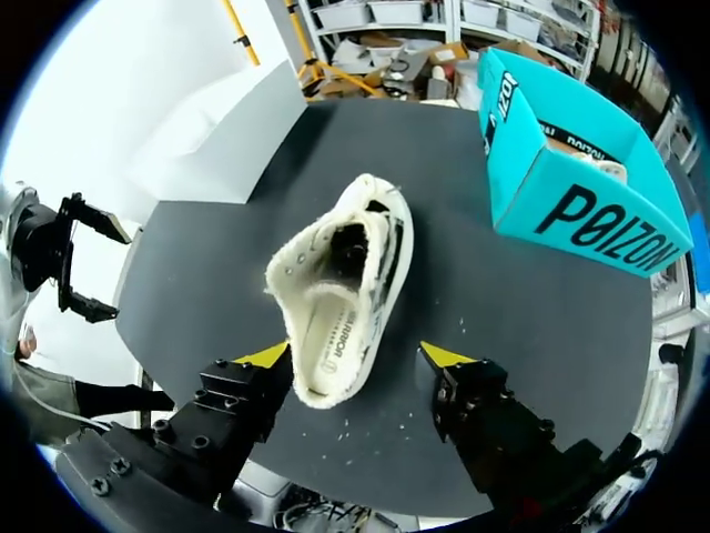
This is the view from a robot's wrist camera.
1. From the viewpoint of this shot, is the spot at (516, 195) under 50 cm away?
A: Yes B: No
A
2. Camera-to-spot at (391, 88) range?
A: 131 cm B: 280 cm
A
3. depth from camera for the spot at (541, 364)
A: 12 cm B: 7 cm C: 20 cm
C
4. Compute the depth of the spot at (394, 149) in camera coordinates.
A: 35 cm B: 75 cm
A
